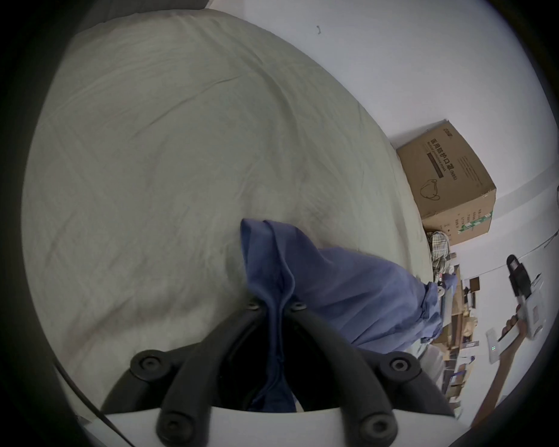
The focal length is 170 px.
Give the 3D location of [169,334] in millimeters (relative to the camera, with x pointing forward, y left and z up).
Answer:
(61, 54, -55)

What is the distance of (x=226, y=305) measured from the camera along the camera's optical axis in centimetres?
8.6

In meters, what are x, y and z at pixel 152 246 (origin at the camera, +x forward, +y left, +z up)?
(0.070, 0.064, -0.012)

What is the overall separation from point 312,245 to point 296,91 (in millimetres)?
267

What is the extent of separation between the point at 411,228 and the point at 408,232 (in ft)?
0.22

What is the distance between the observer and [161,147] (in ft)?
0.28

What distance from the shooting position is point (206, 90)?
12.1cm

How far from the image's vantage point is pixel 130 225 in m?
0.07

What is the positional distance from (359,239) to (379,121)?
1072mm

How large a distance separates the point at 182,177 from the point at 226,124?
0.07 meters

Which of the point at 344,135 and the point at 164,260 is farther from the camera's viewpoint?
the point at 344,135

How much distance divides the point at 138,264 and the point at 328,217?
159 mm

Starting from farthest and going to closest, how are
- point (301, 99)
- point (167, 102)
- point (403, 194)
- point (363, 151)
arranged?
point (403, 194), point (363, 151), point (301, 99), point (167, 102)

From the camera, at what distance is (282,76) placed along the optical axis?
0.763 feet

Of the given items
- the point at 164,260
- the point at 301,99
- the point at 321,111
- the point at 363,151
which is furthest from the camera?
the point at 363,151

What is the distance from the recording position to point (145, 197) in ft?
0.24

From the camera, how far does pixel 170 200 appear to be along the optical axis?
0.272 feet

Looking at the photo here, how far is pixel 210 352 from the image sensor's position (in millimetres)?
49

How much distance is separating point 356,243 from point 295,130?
15.2cm

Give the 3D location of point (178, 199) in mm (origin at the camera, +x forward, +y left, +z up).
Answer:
(86, 58, 14)

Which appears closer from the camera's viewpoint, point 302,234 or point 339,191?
point 302,234

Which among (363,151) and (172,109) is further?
(363,151)

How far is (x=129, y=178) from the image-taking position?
69 mm
